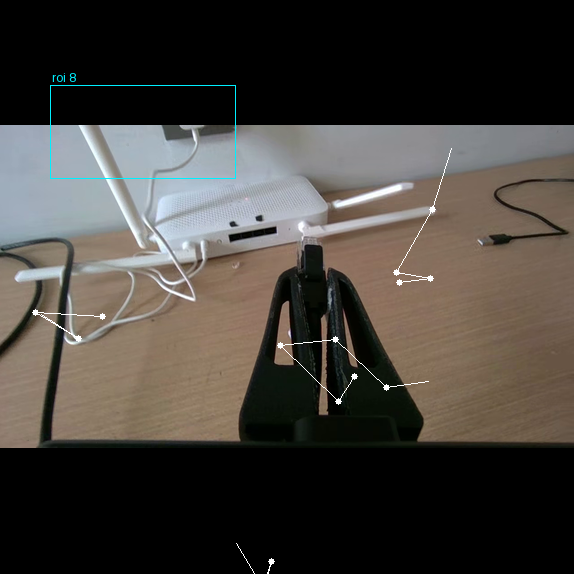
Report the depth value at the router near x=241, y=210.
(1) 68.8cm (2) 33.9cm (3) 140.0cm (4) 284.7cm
2

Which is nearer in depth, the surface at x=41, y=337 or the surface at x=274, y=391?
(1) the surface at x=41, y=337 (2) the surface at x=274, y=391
2

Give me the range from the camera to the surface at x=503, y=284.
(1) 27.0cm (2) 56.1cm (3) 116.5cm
1

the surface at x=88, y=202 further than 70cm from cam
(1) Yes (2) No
2

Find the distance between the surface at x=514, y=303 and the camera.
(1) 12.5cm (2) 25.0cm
2

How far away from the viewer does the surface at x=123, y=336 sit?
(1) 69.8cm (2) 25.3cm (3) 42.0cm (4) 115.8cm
2

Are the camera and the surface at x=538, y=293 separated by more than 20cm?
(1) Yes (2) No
1

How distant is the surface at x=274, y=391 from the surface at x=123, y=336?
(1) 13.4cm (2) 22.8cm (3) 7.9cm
2

